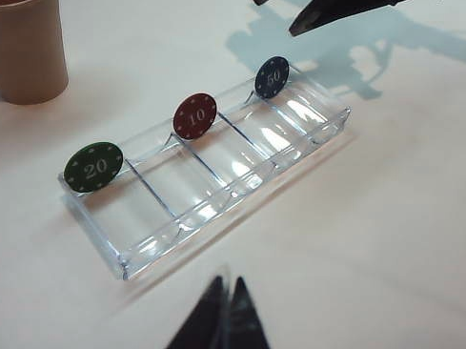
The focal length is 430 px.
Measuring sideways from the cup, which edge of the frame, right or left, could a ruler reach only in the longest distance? right
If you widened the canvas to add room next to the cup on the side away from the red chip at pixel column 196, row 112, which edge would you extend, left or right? left
